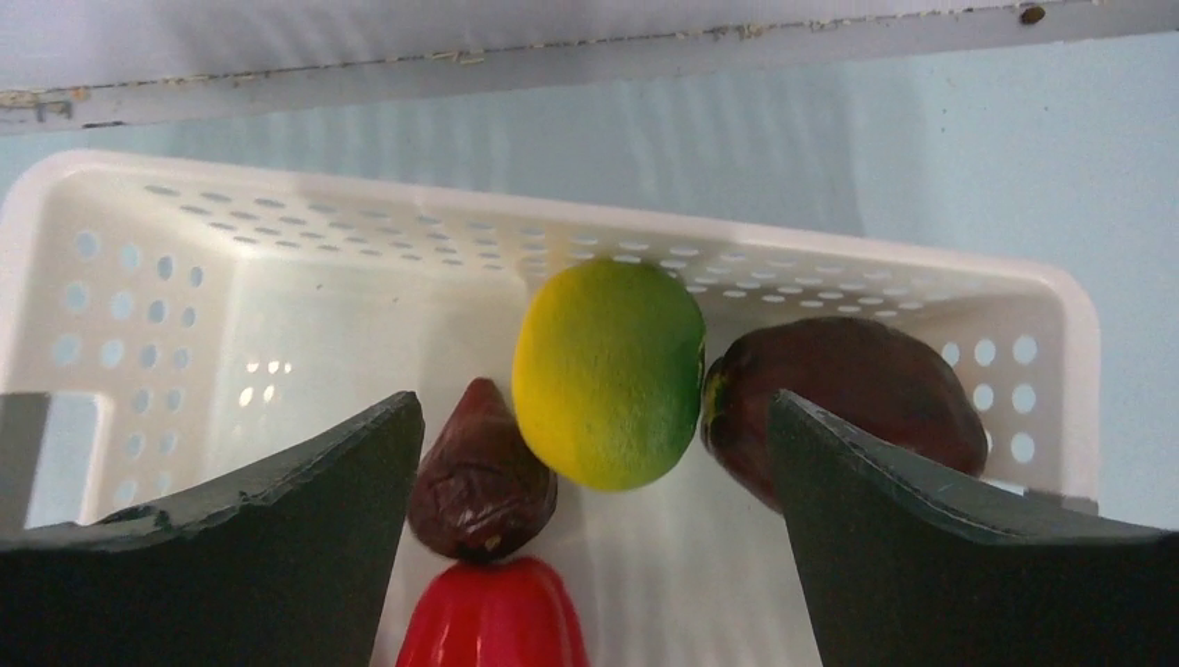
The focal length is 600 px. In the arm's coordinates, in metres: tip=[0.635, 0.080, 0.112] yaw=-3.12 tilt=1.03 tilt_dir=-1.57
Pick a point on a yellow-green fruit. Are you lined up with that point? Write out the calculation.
Yellow-green fruit: at (608, 364)
Going straight down, the gripper lands at: (589, 407)
Gap right in the image ≈ 0.006 m
Gap up in the image ≈ 0.012 m
Image right, in the arm's axes = (cos(yaw), sin(yaw)) = (cos(-3.12), sin(-3.12)) = (-1.000, -0.022)
Image up, in the arm's axes = (-sin(yaw), cos(yaw)) = (0.022, -1.000)
Move = gap right × image right + gap up × image up = 0.006 × (-1.000, -0.022) + 0.012 × (0.022, -1.000) = (-0.006, -0.012) m
New position = tip + move = (0.635, 0.080) + (-0.006, -0.012) = (0.629, 0.068) m
Length of the move = √((-0.006)² + (-0.012)²) = 0.013 m
Lined up (within 0.02 m)? 0.013 < 0.02, so yes
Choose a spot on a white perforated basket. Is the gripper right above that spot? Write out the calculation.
White perforated basket: at (231, 298)
Going straight down, the gripper lands at: (589, 407)
Gap right in the image ≈ -0.137 m
Gap up in the image ≈ 0.043 m
Image right, in the arm's axes = (cos(yaw), sin(yaw)) = (cos(-3.12), sin(-3.12)) = (-1.000, -0.022)
Image up, in the arm's axes = (-sin(yaw), cos(yaw)) = (0.022, -1.000)
Move = gap right × image right + gap up × image up = -0.137 × (-1.000, -0.022) + 0.043 × (0.022, -1.000) = (0.138, -0.040) m
New position = tip + move = (0.635, 0.080) + (0.138, -0.040) = (0.773, 0.040) m
Length of the move = √(0.138² + (-0.040)²) = 0.144 m
Lined up (within 0.02 m)? 0.144 ≥ 0.02, so no
